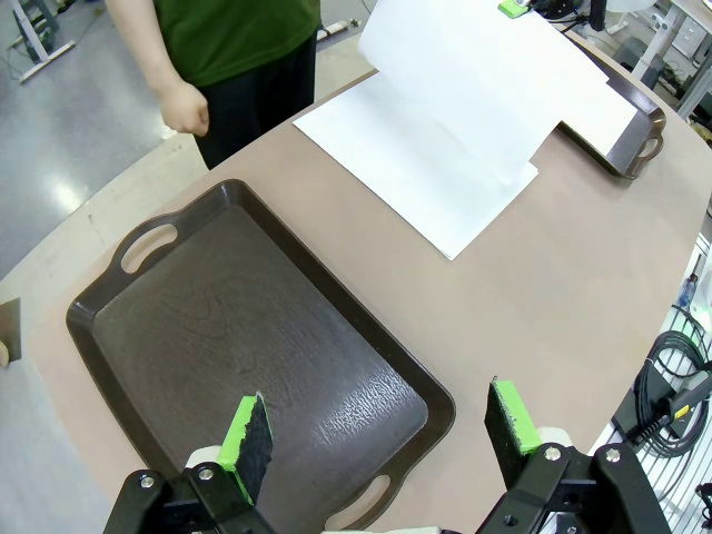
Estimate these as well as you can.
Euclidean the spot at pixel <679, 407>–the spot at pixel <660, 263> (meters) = 0.26
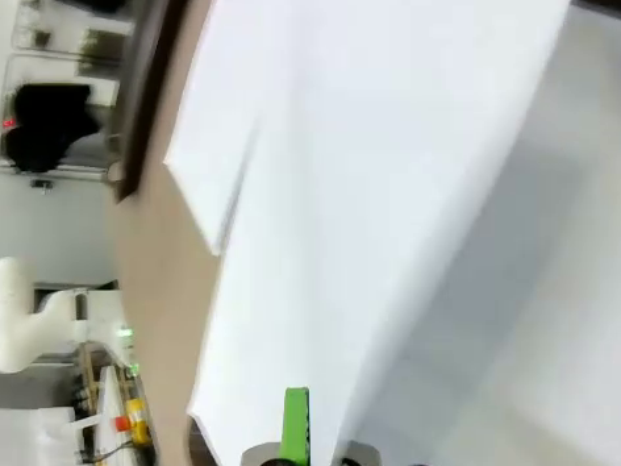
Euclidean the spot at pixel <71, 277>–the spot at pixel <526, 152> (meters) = 5.98
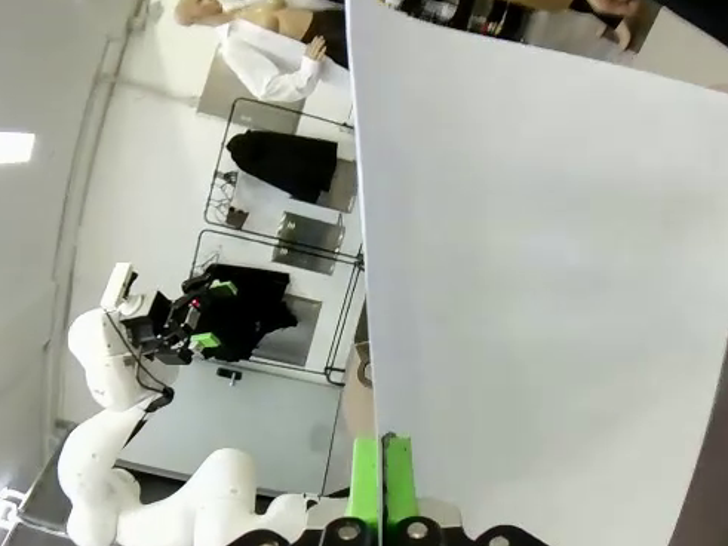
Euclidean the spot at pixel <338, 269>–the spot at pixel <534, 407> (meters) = 4.82
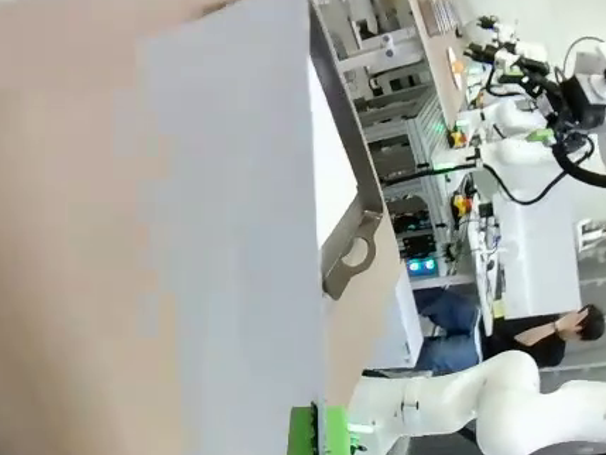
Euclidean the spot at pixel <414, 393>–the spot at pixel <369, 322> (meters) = 0.21
